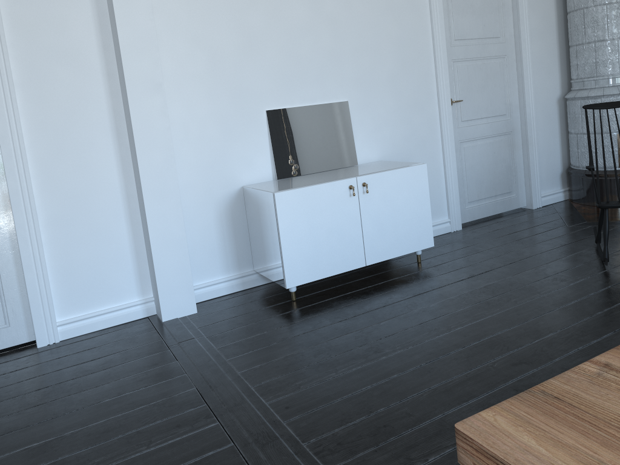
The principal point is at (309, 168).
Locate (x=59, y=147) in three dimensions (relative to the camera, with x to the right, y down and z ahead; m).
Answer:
(-1.50, -0.13, 3.20)

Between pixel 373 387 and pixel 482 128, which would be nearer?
pixel 373 387

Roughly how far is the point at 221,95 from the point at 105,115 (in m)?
0.77

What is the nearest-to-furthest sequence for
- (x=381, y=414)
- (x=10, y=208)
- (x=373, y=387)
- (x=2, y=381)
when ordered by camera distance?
(x=381, y=414) < (x=373, y=387) < (x=2, y=381) < (x=10, y=208)

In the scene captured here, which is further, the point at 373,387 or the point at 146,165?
the point at 146,165

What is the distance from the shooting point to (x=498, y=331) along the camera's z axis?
106 inches

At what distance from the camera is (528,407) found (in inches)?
33.3

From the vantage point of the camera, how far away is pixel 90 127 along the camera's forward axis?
3.28 metres

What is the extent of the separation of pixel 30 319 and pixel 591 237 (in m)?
3.94

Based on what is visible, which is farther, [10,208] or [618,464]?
[10,208]

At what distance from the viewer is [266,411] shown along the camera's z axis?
221cm

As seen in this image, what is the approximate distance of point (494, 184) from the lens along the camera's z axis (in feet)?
16.4

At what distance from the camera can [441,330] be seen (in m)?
2.78

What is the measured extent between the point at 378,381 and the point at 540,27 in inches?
160

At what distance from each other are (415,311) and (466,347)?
1.71 ft

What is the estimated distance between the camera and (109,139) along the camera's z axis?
10.9ft

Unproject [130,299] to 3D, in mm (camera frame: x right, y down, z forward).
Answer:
(-1159, 842, 3441)

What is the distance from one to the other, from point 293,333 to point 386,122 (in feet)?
6.57

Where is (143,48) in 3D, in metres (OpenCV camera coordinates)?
(-1.00, -0.73, 3.21)

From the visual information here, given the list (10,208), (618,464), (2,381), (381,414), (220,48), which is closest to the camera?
(618,464)

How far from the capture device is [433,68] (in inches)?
178

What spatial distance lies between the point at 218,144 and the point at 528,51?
10.3ft

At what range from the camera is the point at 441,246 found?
14.0ft
